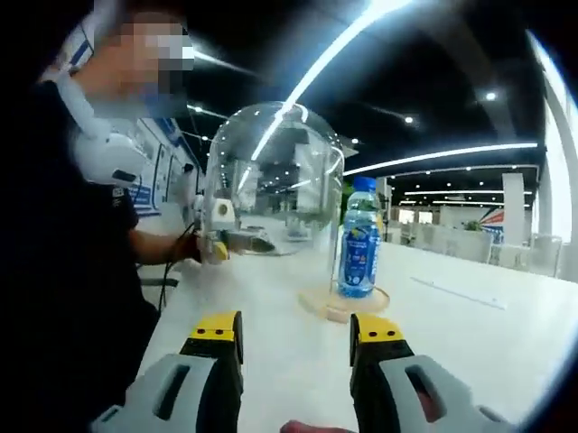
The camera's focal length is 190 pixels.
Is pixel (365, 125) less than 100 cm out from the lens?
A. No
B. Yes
A. No
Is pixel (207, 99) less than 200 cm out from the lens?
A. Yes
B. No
B. No
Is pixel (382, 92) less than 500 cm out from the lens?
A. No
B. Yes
B. Yes
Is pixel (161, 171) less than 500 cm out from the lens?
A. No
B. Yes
B. Yes
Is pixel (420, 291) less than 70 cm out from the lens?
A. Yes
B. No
A. Yes
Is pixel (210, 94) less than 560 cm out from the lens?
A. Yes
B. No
A. Yes
